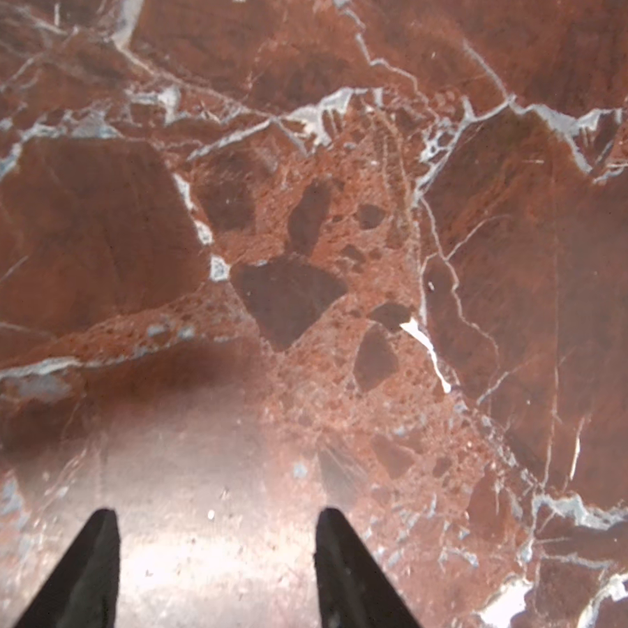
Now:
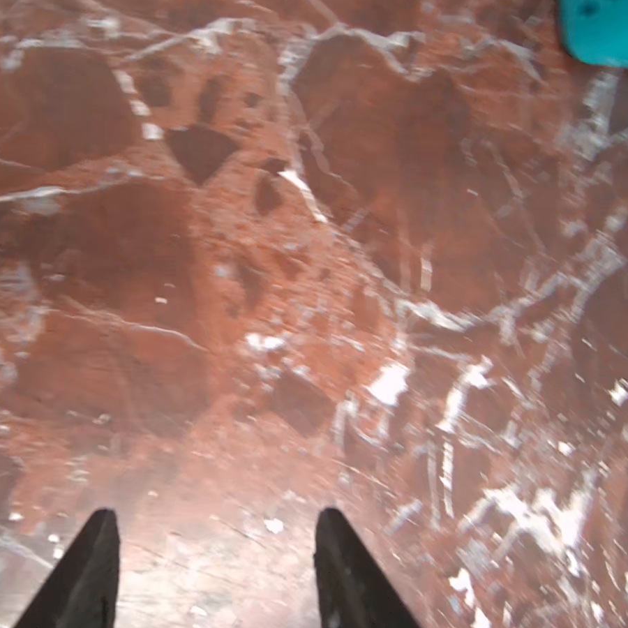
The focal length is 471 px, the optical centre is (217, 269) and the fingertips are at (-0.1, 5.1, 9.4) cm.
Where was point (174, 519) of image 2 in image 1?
out of view
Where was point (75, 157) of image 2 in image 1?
[99, 312]
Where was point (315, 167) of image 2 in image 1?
[450, 314]
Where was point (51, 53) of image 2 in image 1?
[72, 148]
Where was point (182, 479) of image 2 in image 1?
out of view
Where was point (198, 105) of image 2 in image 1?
[291, 226]
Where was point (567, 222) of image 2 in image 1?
out of view
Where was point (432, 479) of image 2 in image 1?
out of view
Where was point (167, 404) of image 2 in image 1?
out of view
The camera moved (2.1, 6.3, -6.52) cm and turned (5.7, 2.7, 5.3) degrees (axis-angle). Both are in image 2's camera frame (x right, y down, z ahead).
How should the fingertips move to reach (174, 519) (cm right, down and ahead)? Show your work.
In image 1: out of view, so can't triangulate
Depth ≈ 18.4 cm
Right of the camera ≈ -1.7 cm
Down from the camera ≈ 9.1 cm
Offset = (right, down, depth) − fingertips = (-1.7, 9.1, 18.4) − (-0.1, 5.1, 9.4) = (-1.6, 4.0, 9.0) cm
Between the fingers? no
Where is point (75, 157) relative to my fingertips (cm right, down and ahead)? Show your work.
In image 1: (99, 312)
Lens distortion: small
Without the rotation = (99, 312) rotated by (-5.7, -2.7, -5.3) degrees = (80, 373)
Shift in y = 373 − 157 = 216 px
Pixels from centre = 373 − 269 = 104 px
Depth = (focal length × move down − pixels from centre × move ahead) ÷ shift = (471 × 6.3 − 104 × (-6.52)) ÷ 216 = (2967.3 − (-678.08)) ÷ 216 = 3645.38 ÷ 216 = 16.9 cm
Right of the camera ≈ -5.1 cm
Down from the camera ≈ -3.8 cm
Offset = (right, down, depth) − fingertips = (-5.1, -3.8, 16.9) − (-0.1, 5.1, 9.4) = (-5.0, -8.9, 7.5) cm
Between the fingers? no
